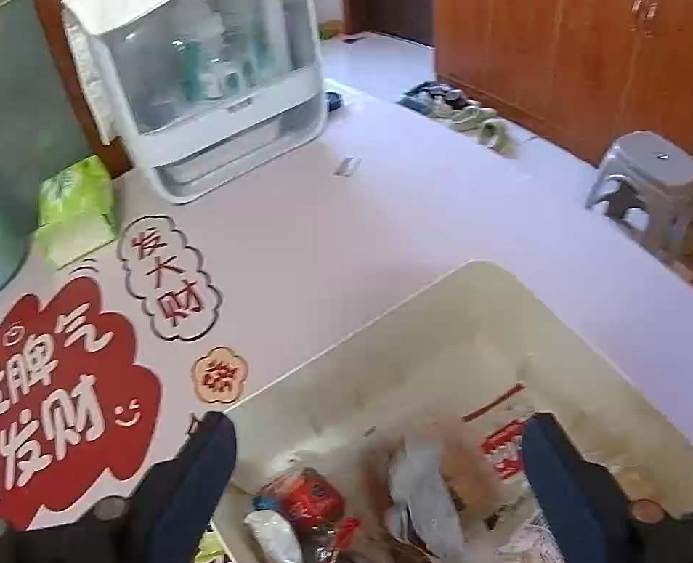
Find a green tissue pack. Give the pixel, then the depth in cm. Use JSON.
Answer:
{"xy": [75, 211], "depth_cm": 45.2}

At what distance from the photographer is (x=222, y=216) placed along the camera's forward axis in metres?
0.499

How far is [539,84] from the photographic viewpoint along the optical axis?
165.9cm

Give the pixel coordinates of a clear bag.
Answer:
[428, 501]

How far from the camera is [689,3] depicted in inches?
36.14

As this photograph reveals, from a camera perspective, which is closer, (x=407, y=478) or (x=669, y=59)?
(x=407, y=478)

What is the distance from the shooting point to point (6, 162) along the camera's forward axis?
0.500m

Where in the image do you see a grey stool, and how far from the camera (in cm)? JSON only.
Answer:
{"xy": [646, 189], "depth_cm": 101.3}

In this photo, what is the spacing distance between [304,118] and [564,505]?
556 millimetres

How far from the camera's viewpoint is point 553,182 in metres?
1.603

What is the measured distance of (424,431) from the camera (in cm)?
27.3

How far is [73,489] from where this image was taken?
29.9 centimetres

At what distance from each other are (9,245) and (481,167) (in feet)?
2.054

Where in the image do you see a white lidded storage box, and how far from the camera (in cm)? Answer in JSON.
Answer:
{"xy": [210, 65], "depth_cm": 44.1}

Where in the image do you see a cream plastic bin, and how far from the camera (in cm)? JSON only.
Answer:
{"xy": [479, 283], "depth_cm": 30.9}

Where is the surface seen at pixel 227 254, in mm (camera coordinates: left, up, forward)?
(125, 29, 458)

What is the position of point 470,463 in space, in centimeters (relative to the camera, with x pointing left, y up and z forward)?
(-7.6, -11.3, 25.3)

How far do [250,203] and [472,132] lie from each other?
1626 mm

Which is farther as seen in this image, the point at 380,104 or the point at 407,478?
the point at 380,104

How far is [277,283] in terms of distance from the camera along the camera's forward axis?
1.390 feet

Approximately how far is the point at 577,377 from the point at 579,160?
1.758 metres

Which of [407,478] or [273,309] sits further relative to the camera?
[273,309]
